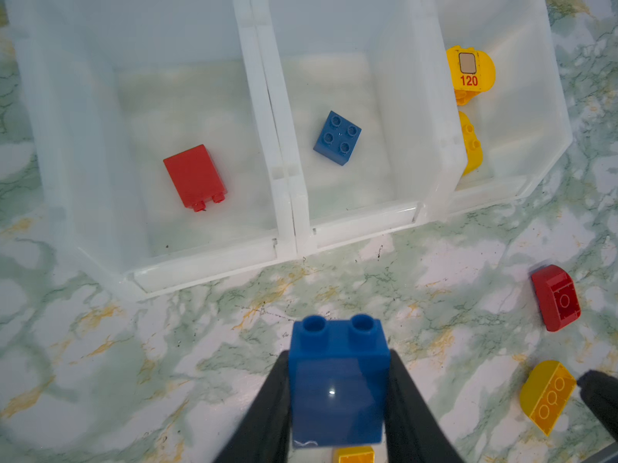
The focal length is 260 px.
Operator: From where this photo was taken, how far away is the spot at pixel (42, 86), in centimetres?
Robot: 15 centimetres.
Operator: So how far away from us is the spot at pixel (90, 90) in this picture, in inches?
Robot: Maybe 7 inches.
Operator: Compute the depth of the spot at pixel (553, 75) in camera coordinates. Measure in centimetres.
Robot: Roughly 19 centimetres from the viewpoint.
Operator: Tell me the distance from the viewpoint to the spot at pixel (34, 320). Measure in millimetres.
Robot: The spot at pixel (34, 320) sits about 218 millimetres away.
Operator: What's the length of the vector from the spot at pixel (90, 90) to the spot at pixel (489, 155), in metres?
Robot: Straight line: 0.35 metres.
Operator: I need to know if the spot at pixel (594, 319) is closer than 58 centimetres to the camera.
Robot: yes
